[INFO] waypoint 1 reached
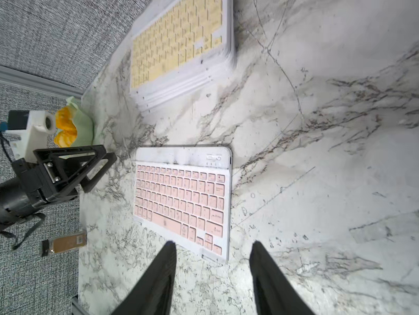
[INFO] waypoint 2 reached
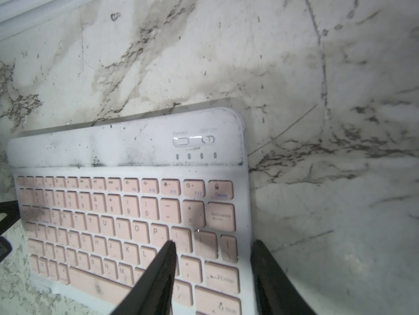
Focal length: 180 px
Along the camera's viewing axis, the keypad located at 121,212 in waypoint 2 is 5.0 in out.
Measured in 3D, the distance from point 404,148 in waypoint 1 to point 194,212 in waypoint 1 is 9.8 in.
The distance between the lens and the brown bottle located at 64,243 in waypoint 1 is 21.7 in.
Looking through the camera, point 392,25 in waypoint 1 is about 5.5 in away.
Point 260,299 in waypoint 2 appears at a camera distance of 3.3 in.
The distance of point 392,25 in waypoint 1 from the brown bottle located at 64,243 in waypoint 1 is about 31.6 in.
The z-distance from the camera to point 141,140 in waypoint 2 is 4.5 in.
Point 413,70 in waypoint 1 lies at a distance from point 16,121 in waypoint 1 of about 18.2 in.
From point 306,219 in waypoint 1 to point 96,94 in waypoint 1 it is 28.0 in.
